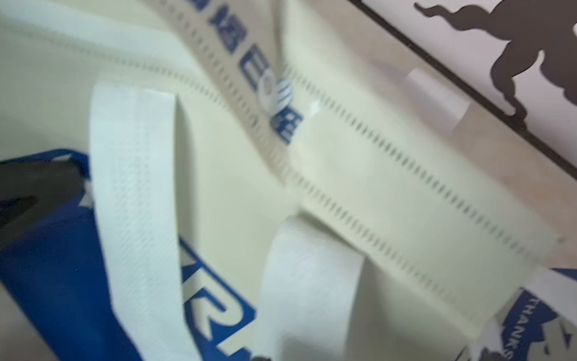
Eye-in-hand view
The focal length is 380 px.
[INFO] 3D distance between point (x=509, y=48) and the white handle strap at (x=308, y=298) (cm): 40.5
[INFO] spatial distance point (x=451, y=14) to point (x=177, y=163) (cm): 39.5
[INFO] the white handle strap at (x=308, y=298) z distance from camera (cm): 10.6
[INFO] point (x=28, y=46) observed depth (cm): 14.0
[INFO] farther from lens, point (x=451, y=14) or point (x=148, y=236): point (x=451, y=14)
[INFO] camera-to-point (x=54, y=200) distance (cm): 18.5
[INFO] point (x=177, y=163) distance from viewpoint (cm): 14.3
